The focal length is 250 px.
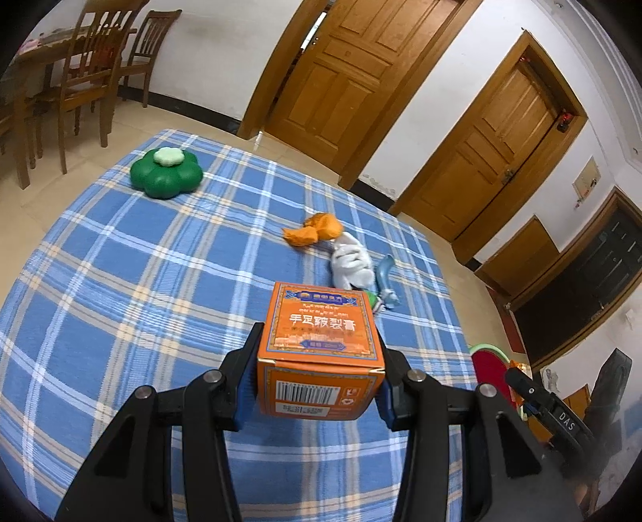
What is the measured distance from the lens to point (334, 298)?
11.3cm

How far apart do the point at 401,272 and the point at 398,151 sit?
1530 mm

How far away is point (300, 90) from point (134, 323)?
207.0 centimetres

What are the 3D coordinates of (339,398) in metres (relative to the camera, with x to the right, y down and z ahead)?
(0.008, 0.052, 0.087)

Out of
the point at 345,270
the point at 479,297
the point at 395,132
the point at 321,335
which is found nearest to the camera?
the point at 321,335

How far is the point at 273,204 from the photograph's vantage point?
1.056ft

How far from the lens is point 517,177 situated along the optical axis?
1.604 m

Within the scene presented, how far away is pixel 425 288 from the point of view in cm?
36.7

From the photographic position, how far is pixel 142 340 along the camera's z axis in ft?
0.470

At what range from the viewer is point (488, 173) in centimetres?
172.3

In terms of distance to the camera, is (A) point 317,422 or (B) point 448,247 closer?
(A) point 317,422

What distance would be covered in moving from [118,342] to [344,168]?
6.467 ft

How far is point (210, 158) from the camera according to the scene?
0.327 m

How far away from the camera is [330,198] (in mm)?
406

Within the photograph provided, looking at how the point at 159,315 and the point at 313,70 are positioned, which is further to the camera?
the point at 313,70

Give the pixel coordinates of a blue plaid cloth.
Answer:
[120,257]

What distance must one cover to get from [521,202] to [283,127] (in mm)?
2181

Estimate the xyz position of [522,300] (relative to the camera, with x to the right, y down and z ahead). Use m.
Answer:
(2.331, 0.393, 2.087)
